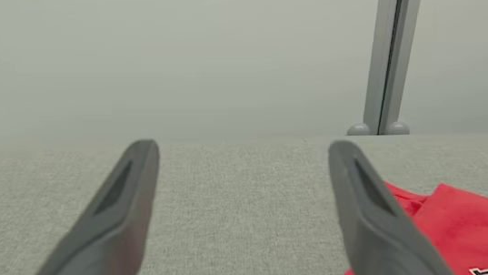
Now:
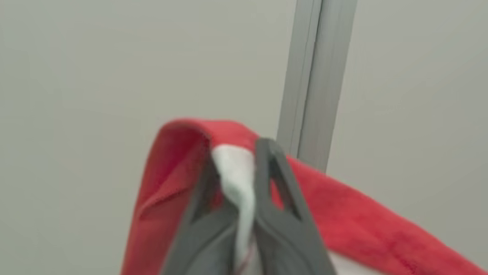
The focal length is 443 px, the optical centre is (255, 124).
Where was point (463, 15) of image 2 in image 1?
out of view
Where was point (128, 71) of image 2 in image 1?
out of view
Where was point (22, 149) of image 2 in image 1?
out of view
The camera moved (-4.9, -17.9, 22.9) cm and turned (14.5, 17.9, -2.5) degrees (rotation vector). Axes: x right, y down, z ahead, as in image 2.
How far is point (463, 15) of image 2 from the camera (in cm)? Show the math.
Match in image 1: out of view, so can't triangulate
Depth by eye ≈ 50.5 cm
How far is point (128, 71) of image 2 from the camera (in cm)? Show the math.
Match in image 1: out of view, so can't triangulate
Depth by eye ≈ 40.5 cm
